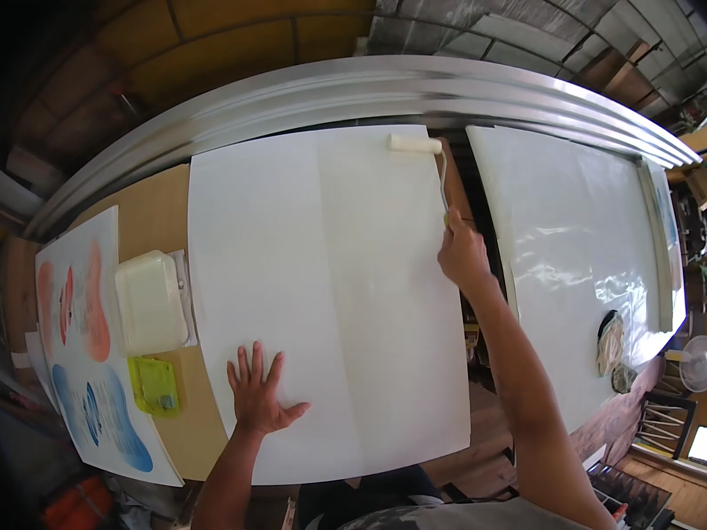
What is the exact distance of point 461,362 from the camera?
487 mm

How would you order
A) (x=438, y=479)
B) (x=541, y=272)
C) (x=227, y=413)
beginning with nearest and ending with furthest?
(x=227, y=413)
(x=541, y=272)
(x=438, y=479)

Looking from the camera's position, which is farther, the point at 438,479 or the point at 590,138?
the point at 438,479

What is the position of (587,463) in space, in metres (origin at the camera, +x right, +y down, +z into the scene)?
(2.076, 1.800, 1.216)

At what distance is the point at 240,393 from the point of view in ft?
1.423

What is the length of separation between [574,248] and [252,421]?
31.34 inches

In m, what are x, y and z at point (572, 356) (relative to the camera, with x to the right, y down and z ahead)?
(0.527, 0.220, 0.467)

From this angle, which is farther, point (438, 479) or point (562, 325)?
point (438, 479)

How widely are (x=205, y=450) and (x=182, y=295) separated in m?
0.337

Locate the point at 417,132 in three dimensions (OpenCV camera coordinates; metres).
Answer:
(0.128, -0.281, 0.512)

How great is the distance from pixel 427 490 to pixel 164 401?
0.654m

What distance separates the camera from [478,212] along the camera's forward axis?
0.634m

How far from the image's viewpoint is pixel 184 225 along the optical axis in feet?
1.501

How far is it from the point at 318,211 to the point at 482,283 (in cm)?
31.6

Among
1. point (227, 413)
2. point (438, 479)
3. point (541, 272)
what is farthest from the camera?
point (438, 479)

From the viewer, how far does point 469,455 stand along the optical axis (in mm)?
1120

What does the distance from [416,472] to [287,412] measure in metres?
0.381

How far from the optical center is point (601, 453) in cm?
121.4

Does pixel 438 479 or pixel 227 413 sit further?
pixel 438 479

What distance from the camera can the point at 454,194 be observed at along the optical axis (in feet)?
1.786

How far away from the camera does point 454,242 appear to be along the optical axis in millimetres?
397

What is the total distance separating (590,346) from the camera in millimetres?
473

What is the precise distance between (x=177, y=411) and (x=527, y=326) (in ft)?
2.501
